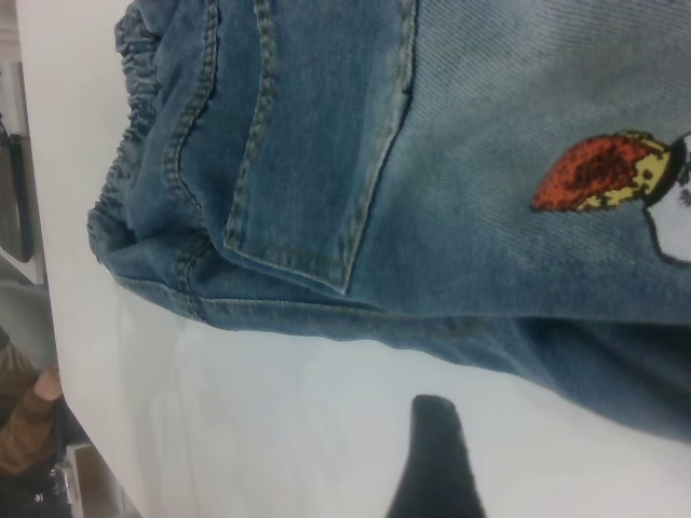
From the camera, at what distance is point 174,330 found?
46.1cm

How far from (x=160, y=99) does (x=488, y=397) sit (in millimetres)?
233

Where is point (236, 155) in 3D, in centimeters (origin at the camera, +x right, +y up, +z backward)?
(-4.6, 4.9, -29.6)

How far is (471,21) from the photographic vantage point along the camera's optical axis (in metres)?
0.177

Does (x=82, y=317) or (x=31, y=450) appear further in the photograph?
(x=31, y=450)

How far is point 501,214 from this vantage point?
0.510 ft

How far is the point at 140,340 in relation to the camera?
0.529 meters

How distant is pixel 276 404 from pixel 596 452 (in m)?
0.194

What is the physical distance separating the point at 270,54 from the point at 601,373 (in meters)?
0.178

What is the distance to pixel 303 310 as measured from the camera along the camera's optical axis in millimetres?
267

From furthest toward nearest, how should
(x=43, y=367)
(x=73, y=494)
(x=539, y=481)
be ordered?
(x=73, y=494)
(x=43, y=367)
(x=539, y=481)

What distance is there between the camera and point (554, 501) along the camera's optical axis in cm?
20.4

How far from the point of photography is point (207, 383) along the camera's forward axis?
0.425 meters

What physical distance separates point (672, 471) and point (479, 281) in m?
0.072

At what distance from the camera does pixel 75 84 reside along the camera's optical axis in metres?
0.563

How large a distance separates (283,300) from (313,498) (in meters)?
0.115

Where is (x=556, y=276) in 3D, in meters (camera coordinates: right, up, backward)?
(0.045, -0.003, -0.138)

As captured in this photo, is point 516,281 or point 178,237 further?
point 178,237

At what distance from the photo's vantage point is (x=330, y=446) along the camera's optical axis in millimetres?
309

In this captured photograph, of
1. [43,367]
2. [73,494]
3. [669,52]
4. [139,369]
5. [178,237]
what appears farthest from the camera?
[73,494]

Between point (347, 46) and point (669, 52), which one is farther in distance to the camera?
point (347, 46)

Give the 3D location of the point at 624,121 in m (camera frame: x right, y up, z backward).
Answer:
(0.060, 0.030, -0.139)

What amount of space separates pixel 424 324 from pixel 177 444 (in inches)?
13.38
